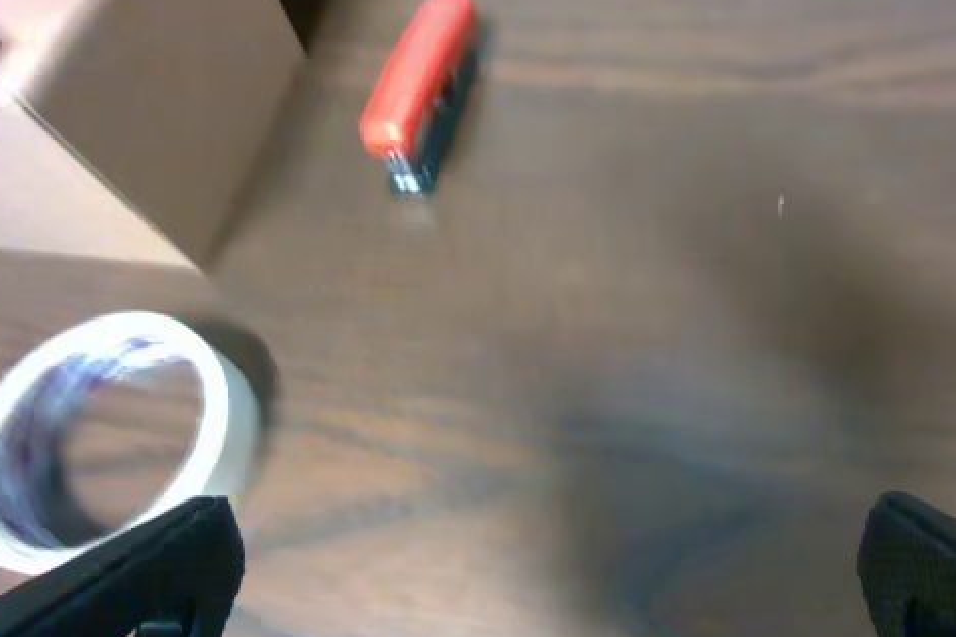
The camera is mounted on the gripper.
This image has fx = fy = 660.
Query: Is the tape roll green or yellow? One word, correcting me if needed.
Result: White
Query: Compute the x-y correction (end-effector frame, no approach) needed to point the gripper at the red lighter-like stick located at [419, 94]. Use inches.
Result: 2.1 inches to the left and 1.5 inches up.
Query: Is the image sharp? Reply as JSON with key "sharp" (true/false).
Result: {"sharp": false}
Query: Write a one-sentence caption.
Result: A robot gripper hovers over a wooden table holding a roll of tape, a small stapler and a cardboard box.
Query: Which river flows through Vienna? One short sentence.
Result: The Danube flows through Vienna.
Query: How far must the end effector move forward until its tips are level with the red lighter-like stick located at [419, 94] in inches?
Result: 8.1 inches.
